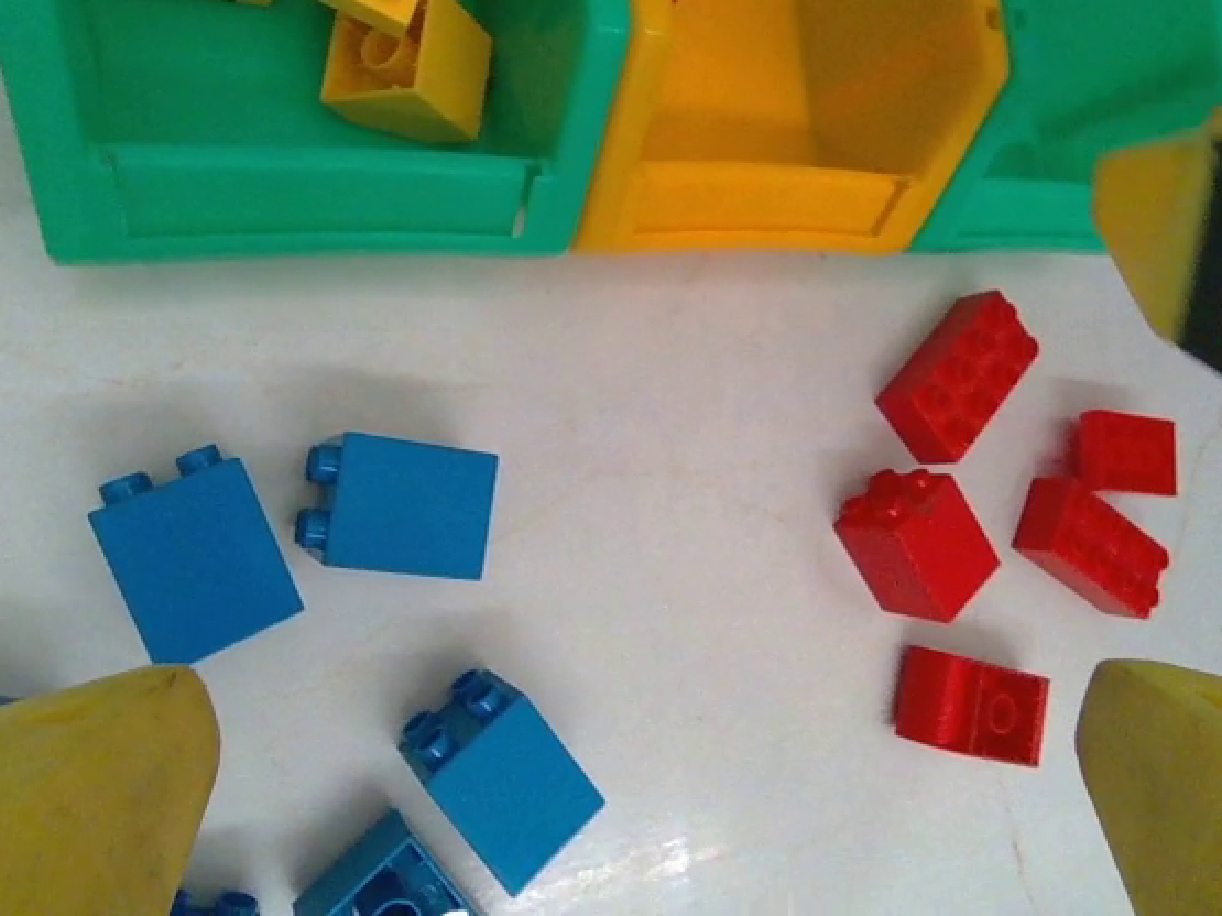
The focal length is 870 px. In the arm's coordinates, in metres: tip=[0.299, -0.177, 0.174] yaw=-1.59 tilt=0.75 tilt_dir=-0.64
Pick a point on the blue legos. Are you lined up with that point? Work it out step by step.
Blue legos: at (401, 507)
Where the gripper would land if it went straight down: (368, 592)
Offset right in the picture: about 0.002 m
Offset up in the picture: about 0.022 m
Picture right, in the arm's axes = (cos(yaw), sin(yaw)) = (cos(-1.59), sin(-1.59)) = (-0.019, -1.000)
Picture up, in the arm's axes = (-sin(yaw), cos(yaw)) = (1.000, -0.019)
Move = offset right * picture right + offset up * picture up = 0.002 * (-0.019, -1.000) + 0.022 * (1.000, -0.019) = (0.022, -0.002) m
New position = tip + move = (0.299, -0.177) + (0.022, -0.002) = (0.321, -0.179) m
Distance to move = sqrt(0.022^2 + (-0.002)^2) = 0.022 m
Lined up (within 0.02 m)? 0.022 >= 0.02, so no
